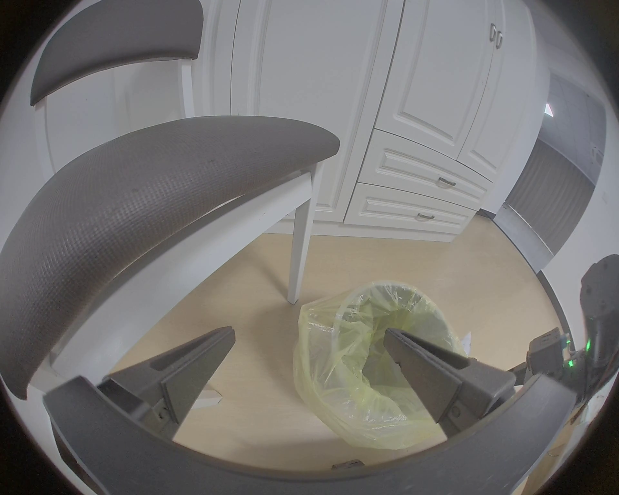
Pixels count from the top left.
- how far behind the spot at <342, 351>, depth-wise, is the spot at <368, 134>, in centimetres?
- ~22.3cm
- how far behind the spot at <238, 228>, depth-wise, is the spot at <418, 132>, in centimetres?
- ~27.0cm
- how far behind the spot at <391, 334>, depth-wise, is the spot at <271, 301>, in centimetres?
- ~39.8cm
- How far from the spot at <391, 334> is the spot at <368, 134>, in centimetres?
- ~53.0cm
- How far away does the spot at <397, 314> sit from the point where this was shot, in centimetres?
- ~31.0cm
